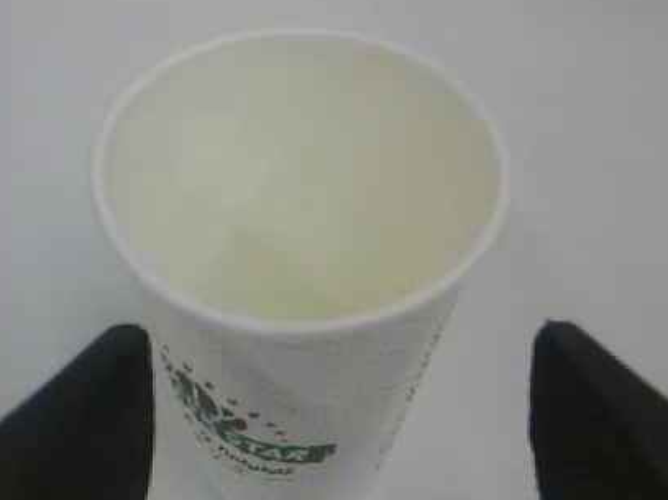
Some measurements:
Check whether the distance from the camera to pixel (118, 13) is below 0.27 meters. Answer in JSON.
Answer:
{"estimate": false}
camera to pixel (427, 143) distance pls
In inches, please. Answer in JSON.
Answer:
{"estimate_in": 7.6}
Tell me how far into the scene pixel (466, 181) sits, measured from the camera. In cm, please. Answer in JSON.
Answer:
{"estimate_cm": 17.8}
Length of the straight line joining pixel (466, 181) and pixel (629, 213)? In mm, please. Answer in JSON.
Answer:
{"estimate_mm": 163}
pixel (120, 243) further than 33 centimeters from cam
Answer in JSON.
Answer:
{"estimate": false}
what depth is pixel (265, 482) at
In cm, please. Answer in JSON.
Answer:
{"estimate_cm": 20.6}
